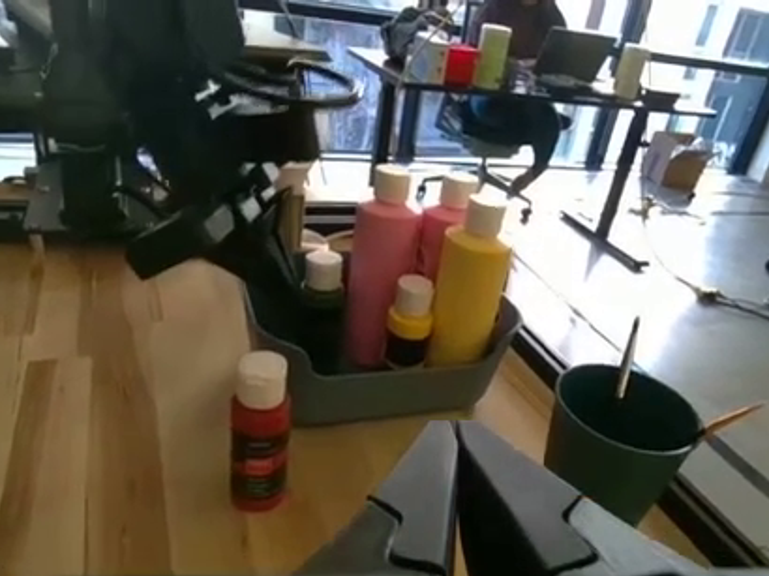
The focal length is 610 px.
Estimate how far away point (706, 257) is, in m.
3.36
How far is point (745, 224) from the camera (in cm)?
400.8
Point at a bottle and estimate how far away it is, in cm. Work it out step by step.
Position in the image: (475, 259)
Endpoints: (459, 362), (485, 195)
Span in pixels = sqrt((485 - 459)**2 + (362 - 195)**2) = 169 px
Physical span ~ 12.5 cm
Depth = focal length * physical span / span in pixels = 610 * 12.5 / 169 = 45.1 cm
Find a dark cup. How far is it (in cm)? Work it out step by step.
Position in the image: (642, 453)
Endpoints: (556, 392), (675, 474)
Span in pixels = sqrt((675 - 556)**2 + (474 - 392)**2) = 145 px
Physical span ~ 7.6 cm
Depth = focal length * physical span / span in pixels = 610 * 7.6 / 145 = 32.0 cm
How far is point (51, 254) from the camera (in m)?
0.61
